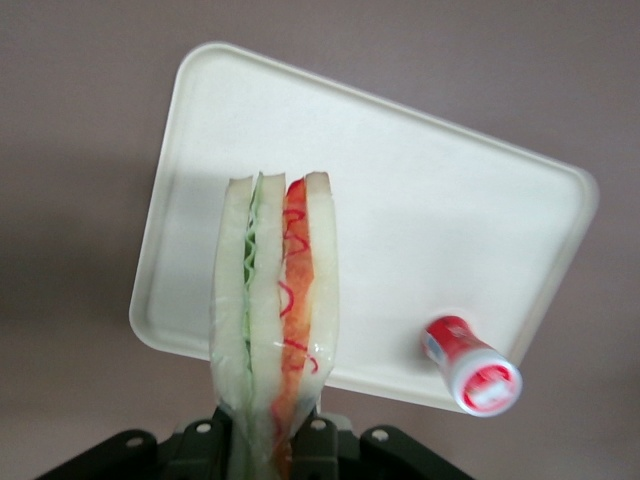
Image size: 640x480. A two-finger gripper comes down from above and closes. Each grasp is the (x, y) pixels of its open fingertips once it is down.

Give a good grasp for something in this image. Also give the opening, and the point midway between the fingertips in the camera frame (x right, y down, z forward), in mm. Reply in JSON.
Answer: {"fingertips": [[438, 396], [508, 344]], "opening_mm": 76, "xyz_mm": [132, 110, 338]}

